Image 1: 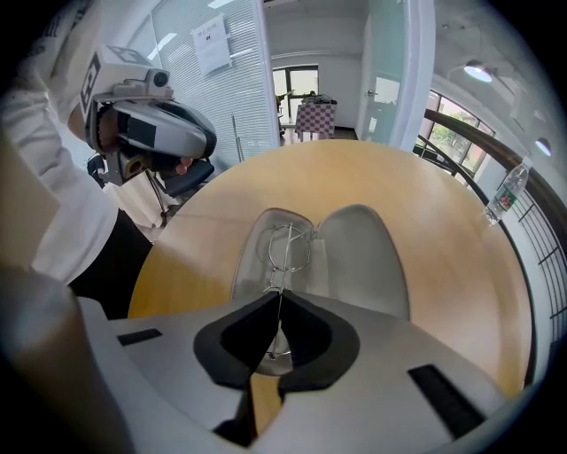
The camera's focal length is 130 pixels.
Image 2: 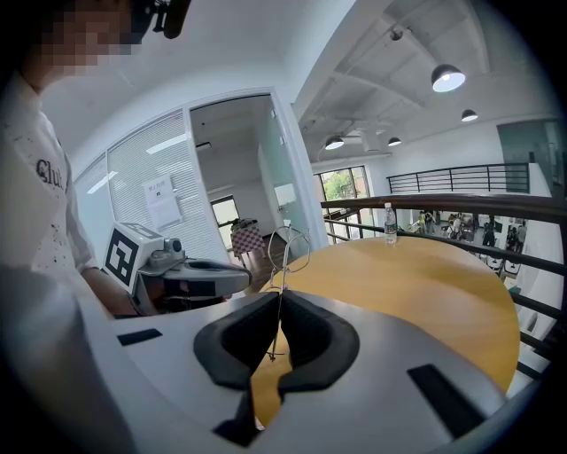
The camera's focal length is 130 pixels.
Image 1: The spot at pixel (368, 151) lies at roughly 38.0 cm from the camera.
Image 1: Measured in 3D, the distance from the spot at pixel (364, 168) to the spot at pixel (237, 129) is 122.4 cm.
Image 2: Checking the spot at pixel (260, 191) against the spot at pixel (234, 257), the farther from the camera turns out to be the spot at pixel (260, 191).
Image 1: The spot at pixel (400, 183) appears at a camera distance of 25.1 cm.
